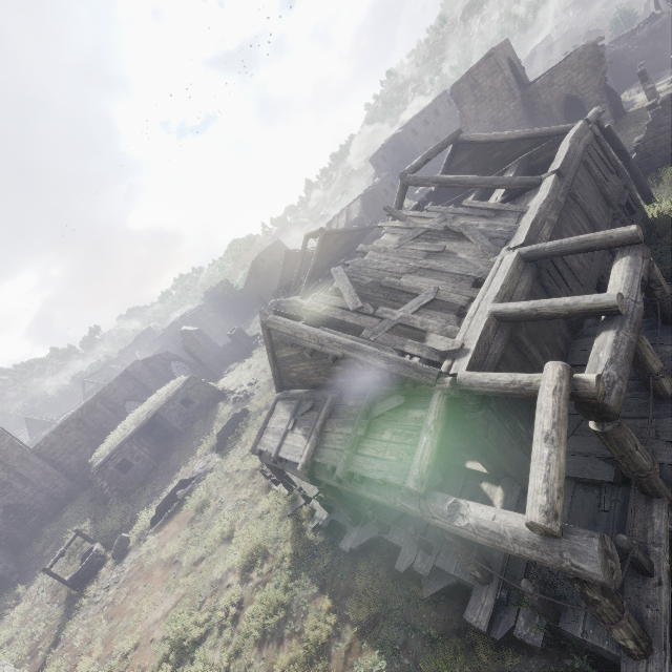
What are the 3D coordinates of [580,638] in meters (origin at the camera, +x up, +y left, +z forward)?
(-4.89, -3.94, 5.42)

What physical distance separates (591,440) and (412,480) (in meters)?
4.24

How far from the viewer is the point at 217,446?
2042 centimetres

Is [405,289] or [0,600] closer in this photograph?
[405,289]

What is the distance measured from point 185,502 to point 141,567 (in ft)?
10.3

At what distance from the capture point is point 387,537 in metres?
9.20

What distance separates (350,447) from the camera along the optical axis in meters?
8.39

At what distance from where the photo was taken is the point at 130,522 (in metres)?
19.2

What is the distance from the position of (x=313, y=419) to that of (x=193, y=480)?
12.4 meters

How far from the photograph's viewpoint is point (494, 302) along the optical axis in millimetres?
8211

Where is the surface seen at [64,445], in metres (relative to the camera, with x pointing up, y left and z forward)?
(-8.69, 21.51, 26.62)

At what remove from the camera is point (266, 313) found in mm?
10273

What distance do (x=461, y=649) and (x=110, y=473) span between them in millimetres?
22597

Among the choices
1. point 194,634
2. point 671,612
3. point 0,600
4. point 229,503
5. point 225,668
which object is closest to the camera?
point 671,612

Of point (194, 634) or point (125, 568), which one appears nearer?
point (194, 634)

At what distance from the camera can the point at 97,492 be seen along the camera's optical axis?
23.4 m

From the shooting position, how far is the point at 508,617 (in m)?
6.29

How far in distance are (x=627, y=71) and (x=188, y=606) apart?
5867 centimetres

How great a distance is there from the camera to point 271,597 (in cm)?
993

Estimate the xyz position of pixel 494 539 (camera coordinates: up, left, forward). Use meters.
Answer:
(-3.10, -2.41, 5.13)

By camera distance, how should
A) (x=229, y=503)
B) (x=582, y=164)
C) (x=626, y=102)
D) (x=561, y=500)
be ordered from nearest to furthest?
1. (x=561, y=500)
2. (x=582, y=164)
3. (x=229, y=503)
4. (x=626, y=102)

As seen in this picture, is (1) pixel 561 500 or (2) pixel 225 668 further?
(2) pixel 225 668

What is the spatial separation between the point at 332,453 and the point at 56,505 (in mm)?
28285
